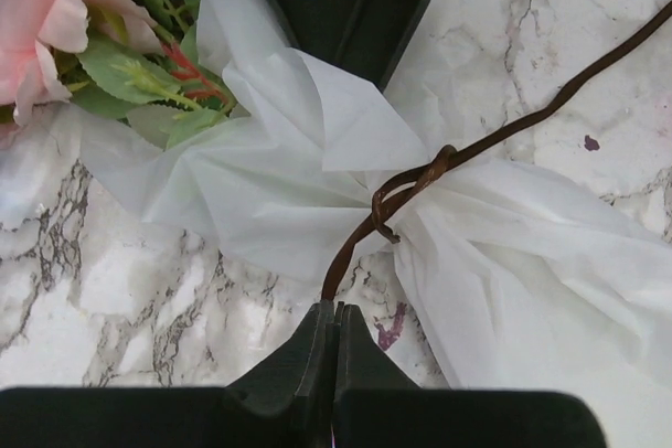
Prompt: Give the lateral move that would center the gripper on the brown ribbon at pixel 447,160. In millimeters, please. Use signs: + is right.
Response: +43

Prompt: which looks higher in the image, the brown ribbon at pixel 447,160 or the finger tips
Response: the brown ribbon at pixel 447,160

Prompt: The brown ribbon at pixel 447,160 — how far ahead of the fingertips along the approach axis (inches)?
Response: 2.4

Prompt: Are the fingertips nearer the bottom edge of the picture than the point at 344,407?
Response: no

